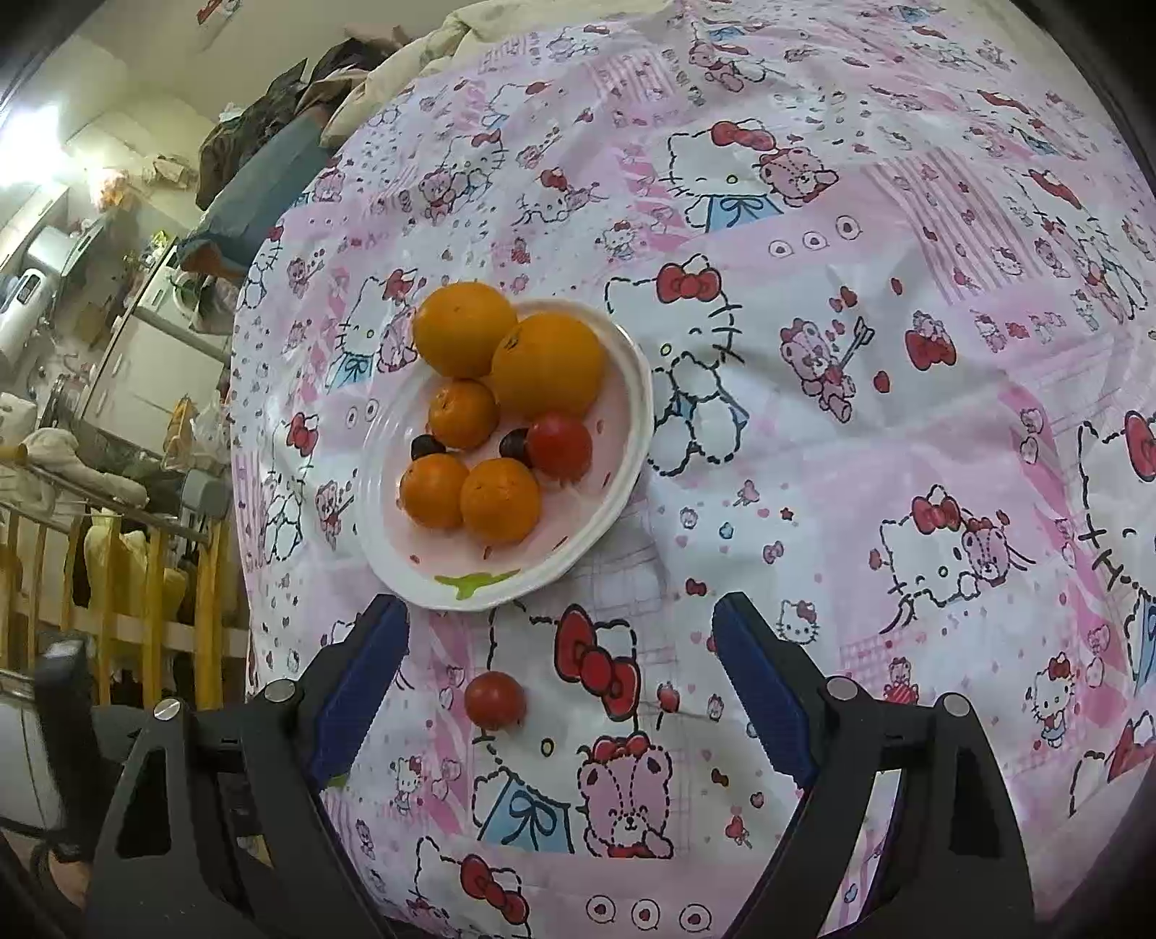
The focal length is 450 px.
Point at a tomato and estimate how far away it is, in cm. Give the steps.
Position in the image: (560, 445)
Opposite edges: (526, 438), (592, 454)
Apparent span = sqrt((592 - 526)^2 + (454 - 438)^2) = 68 px
True span: about 3.4 cm
Depth = focal length * true span / apparent span = 450 * 3.4 / 68 = 22.5 cm
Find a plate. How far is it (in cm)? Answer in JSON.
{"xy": [431, 568], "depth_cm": 24.0}
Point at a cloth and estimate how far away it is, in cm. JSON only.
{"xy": [904, 396], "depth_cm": 16.1}
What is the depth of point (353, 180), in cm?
45.2
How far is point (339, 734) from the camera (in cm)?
6.7
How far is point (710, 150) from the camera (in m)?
0.25
